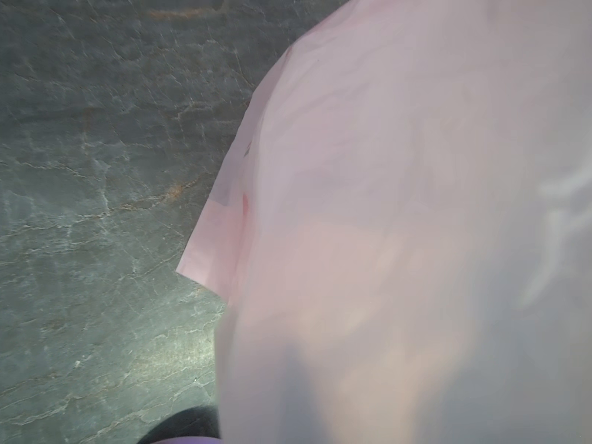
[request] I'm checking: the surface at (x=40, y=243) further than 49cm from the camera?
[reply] no
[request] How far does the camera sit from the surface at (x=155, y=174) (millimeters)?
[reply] 246mm
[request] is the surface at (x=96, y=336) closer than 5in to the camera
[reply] no
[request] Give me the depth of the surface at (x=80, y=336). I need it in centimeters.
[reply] 22.0cm
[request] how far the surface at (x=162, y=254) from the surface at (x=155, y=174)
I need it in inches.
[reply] 3.1in
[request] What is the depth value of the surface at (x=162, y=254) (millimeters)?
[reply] 251mm
